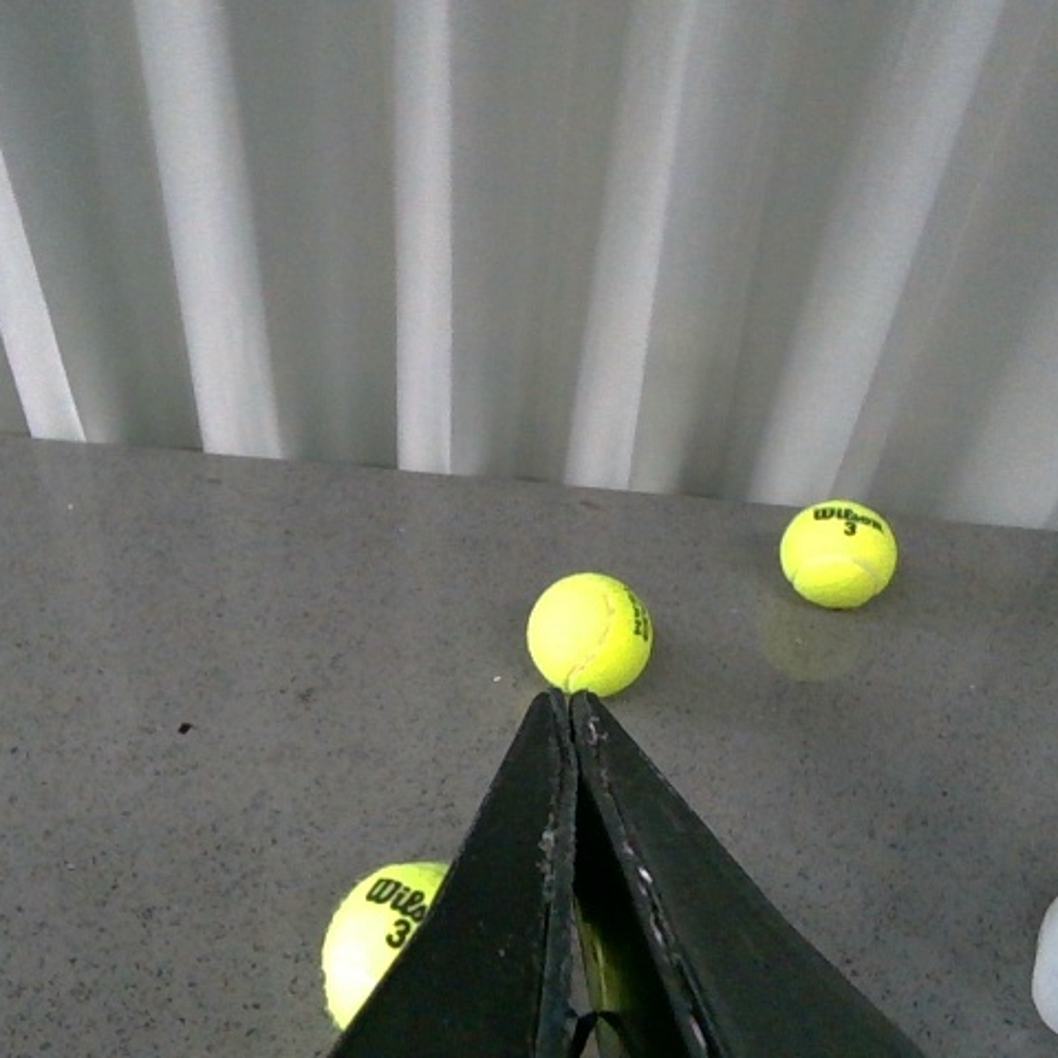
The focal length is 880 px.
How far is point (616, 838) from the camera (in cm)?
7.4
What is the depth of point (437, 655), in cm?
50.6
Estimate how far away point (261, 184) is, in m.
0.570
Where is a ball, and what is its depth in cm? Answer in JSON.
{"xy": [587, 631], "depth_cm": 45.2}
